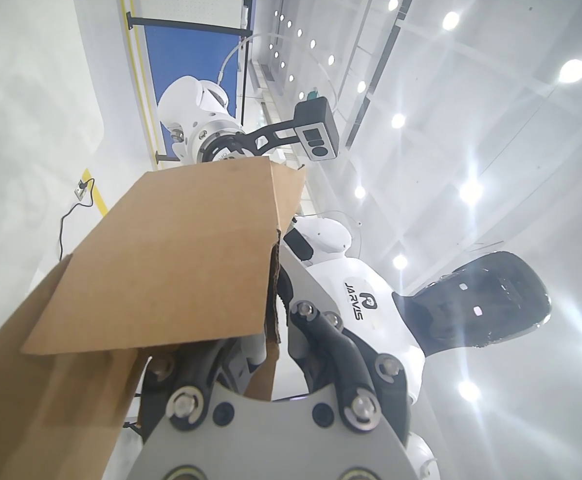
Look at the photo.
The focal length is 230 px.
viewer distance to the spot at (356, 166): 589 cm
farther target (the spot at (391, 411), the spot at (473, 439)): the spot at (473, 439)
more distant of the spot at (181, 118) / the spot at (466, 90): the spot at (466, 90)
the spot at (133, 29) depth from viewpoint: 209 cm
Distance (the spot at (323, 355), the spot at (133, 29)): 329 cm
